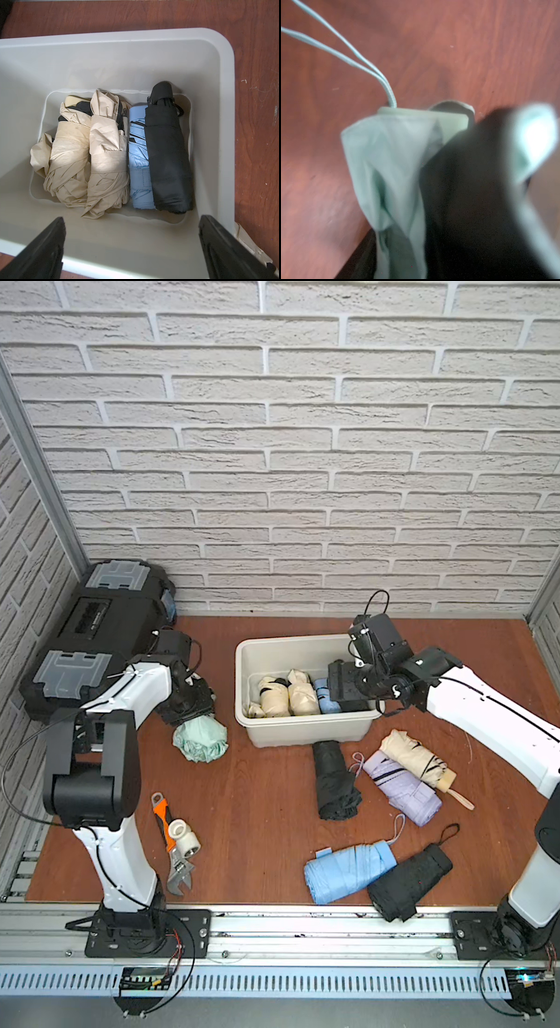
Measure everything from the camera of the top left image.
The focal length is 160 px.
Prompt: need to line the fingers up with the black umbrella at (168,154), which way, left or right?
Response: Easy: right.

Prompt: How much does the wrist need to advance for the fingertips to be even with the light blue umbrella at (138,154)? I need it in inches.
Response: 5.7 in along the approach axis.

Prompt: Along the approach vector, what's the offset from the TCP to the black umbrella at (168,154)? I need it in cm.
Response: 10.0 cm forward.

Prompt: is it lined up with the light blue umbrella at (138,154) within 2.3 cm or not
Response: no

